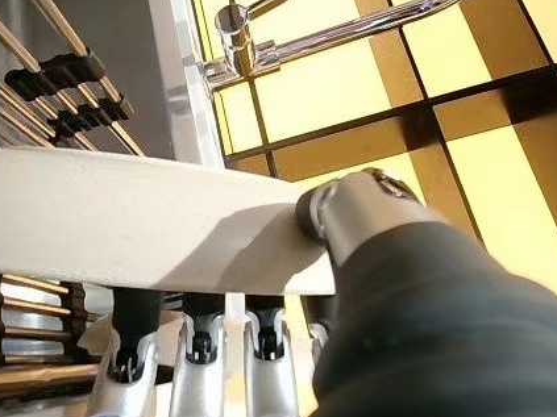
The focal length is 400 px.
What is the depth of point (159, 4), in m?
0.527
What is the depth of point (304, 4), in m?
0.667
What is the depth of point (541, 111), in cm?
55.1
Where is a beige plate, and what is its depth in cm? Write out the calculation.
Position in the image: (107, 220)
Endpoints: (93, 282), (105, 154)
Size in the image = sqrt((105 - 93)**2 + (282 - 154)**2) = 129 px
Physical size ~ 3.1 cm
Depth = focal length * physical size / size in the image = 400 * 3.1 / 129 = 9.6 cm
